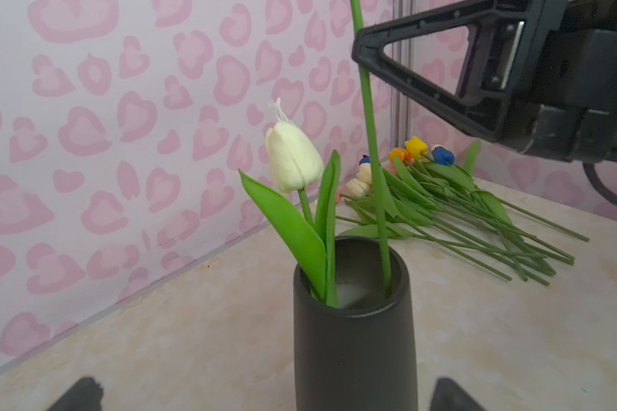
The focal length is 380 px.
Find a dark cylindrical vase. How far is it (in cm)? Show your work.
Position in the image: (356, 395)
Endpoints: (295, 382), (415, 377)
Span in pixels = √((415 - 295)² + (382 - 377)²) = 120 px
Physical span ≈ 7.7 cm
Distance = focal length × physical span / span in pixels = 380 × 7.7 / 120 = 24.4 cm
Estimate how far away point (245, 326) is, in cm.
48.8
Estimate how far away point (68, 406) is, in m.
0.082
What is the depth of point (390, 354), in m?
0.221
